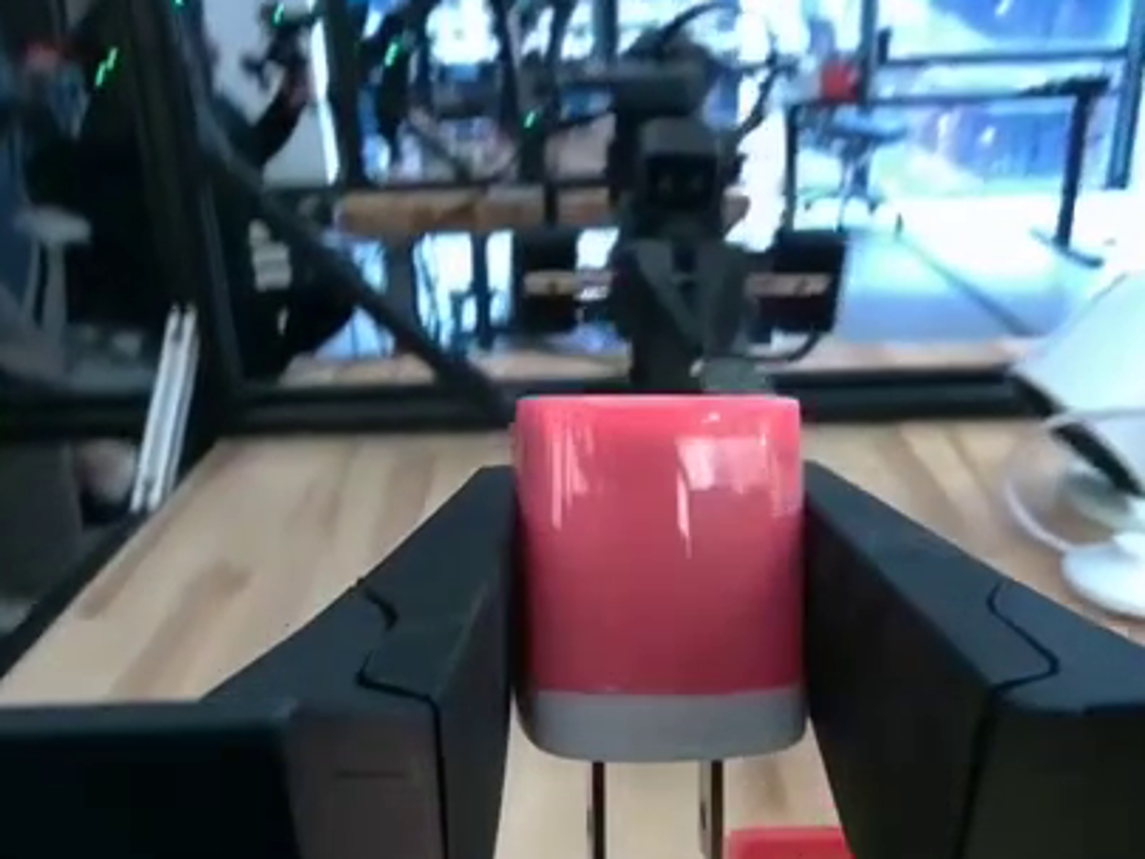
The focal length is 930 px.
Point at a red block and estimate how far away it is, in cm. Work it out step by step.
Position in the image: (656, 477)
Edges: (656, 397), (660, 757)
Apparent size = sqrt((660 - 656)^2 + (757 - 397)^2) = 360 px
Physical size ≈ 3.5 cm
Distance = focal length * physical size / apparent size = 930 * 3.5 / 360 = 9.0 cm
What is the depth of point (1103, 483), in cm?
59.2
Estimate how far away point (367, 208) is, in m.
1.709
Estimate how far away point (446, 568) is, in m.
0.077
